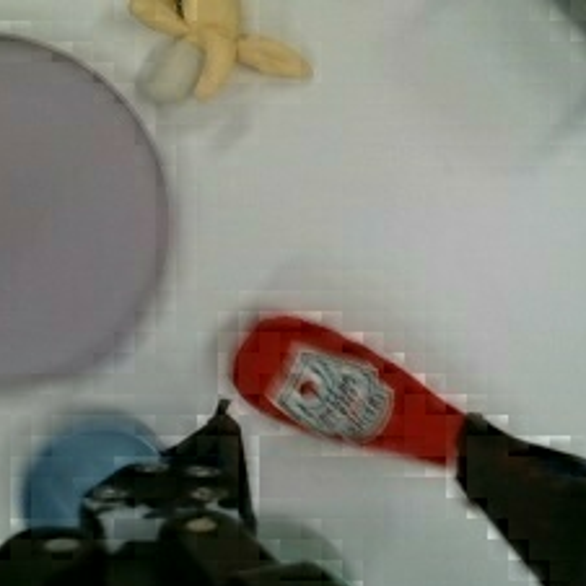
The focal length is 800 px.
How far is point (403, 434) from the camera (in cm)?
54.0
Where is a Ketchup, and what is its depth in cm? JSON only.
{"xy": [343, 395], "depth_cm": 54.4}
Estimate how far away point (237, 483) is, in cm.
12.8
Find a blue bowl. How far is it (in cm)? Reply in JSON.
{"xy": [84, 468], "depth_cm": 55.0}
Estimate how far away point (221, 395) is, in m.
0.572
